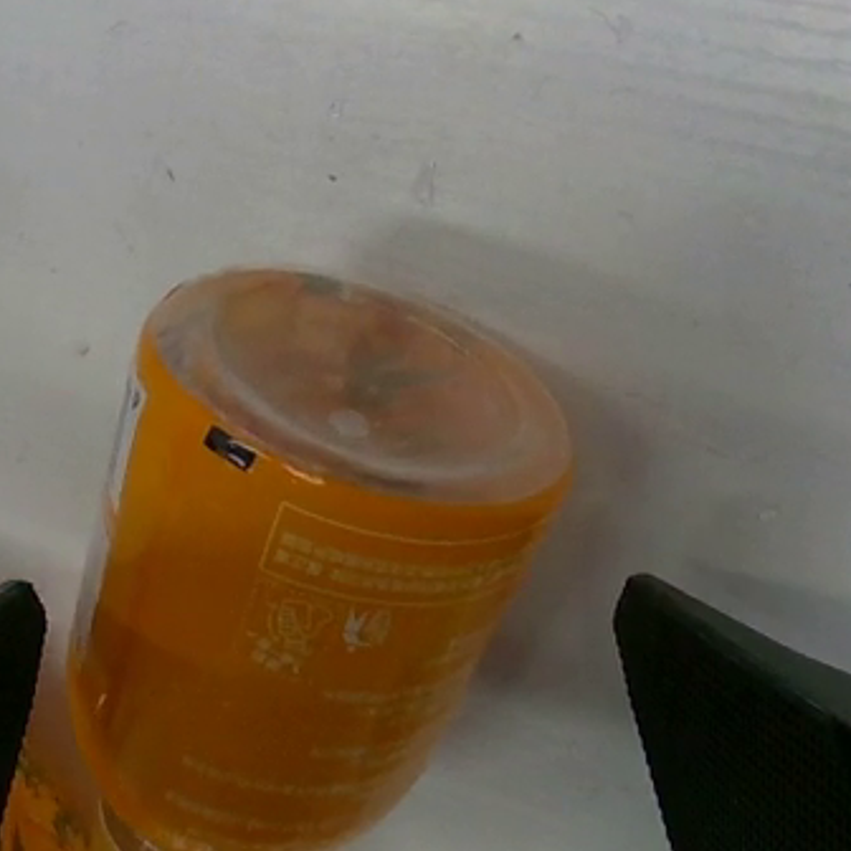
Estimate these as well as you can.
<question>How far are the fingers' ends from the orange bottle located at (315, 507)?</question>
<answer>The straight-line distance between the gripper tips and the orange bottle located at (315, 507) is 37 mm.</answer>
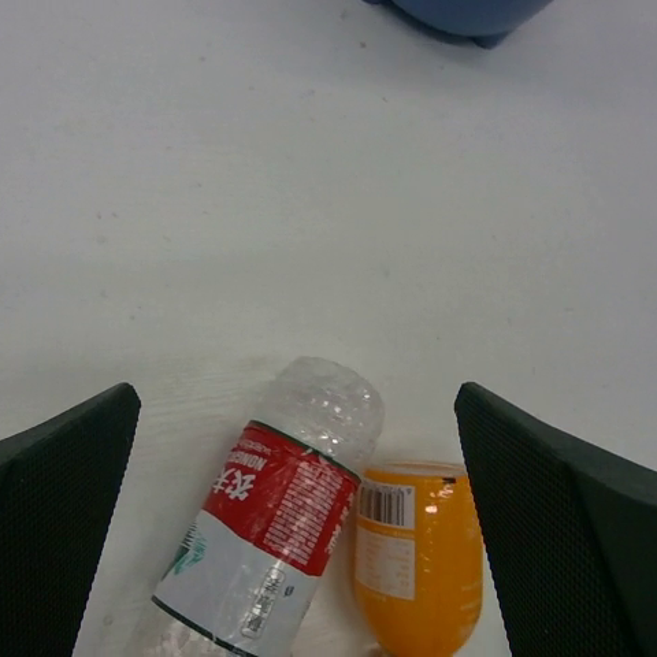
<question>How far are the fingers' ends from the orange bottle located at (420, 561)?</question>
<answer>The straight-line distance between the gripper tips and the orange bottle located at (420, 561) is 139 mm.</answer>
